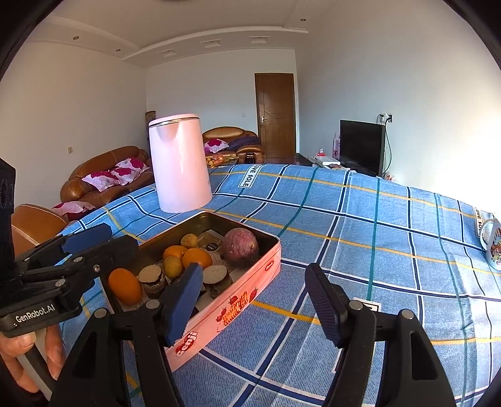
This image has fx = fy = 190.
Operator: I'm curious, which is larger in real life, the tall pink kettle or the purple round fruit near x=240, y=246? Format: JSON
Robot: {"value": "tall pink kettle"}
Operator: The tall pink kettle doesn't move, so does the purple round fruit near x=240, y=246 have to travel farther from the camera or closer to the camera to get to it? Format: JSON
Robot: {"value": "farther"}
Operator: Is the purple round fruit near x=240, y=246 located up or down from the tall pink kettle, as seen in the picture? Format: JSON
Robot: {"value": "down"}
